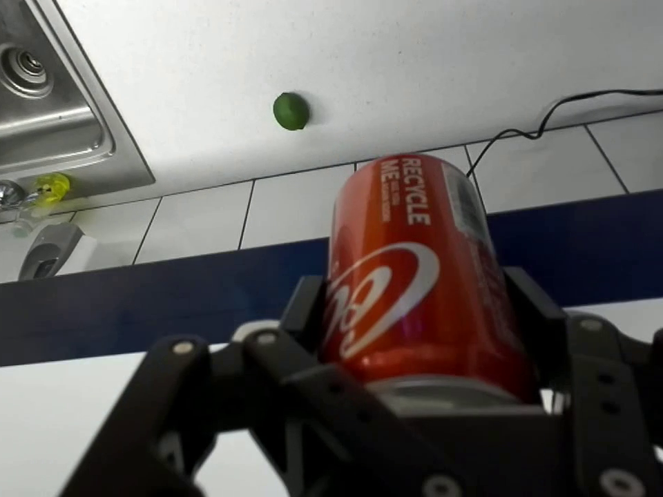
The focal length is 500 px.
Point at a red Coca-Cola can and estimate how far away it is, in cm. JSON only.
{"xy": [420, 335], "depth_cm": 12.1}
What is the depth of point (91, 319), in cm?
30.8
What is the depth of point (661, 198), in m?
0.271
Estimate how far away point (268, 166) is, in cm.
97.8
